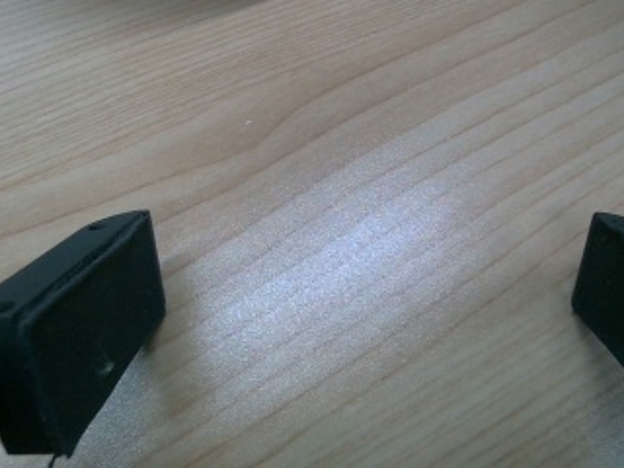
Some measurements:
(1) ok so pixel (500, 67) and pixel (205, 435), which one is further away from the camera in this shot
Answer in a sentence.
Solution: Out of pixel (500, 67) and pixel (205, 435), the one further from the camera is pixel (500, 67).
(2) Measure pixel (353, 63) to pixel (221, 158), straight line. Give it in inches. Answer in a sentence.
Solution: Pixel (353, 63) and pixel (221, 158) are 1.9 inches apart.
(3) Pixel (498, 215) — depth? Give it in inches. Answer in a sentence.
Solution: The image puts pixel (498, 215) at a depth of 4.1 inches.
(4) How far away does pixel (353, 63) sit from the point where this was shot? Give it in inches. Answer in a sentence.
Solution: The camera depth at pixel (353, 63) is 4.9 inches.
(5) what depth is pixel (322, 34) at
Give it in inches. Answer in a sentence.
Solution: Relative to the camera, pixel (322, 34) sits at a depth of 5.1 inches.
